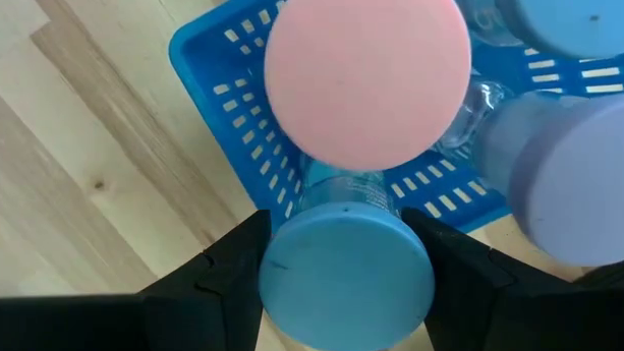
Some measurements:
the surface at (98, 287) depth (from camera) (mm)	189
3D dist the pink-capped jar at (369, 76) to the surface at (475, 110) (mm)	57
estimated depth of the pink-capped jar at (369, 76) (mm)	70
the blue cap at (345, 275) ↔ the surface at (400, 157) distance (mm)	30
